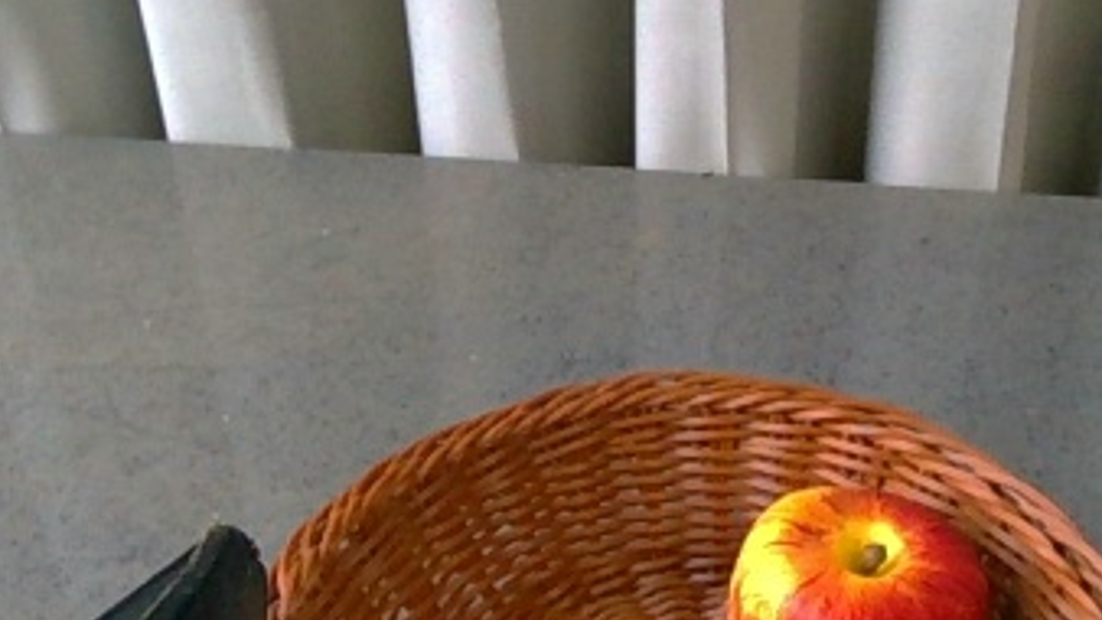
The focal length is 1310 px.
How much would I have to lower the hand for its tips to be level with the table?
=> The drop is 24.2 centimeters.
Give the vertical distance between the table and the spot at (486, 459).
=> Its height is 6.3 centimeters.
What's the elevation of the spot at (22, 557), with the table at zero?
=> It's 0.0 centimeters up.
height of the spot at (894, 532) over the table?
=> It's 7.6 centimeters up.
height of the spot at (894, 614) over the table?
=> Its height is 7.3 centimeters.
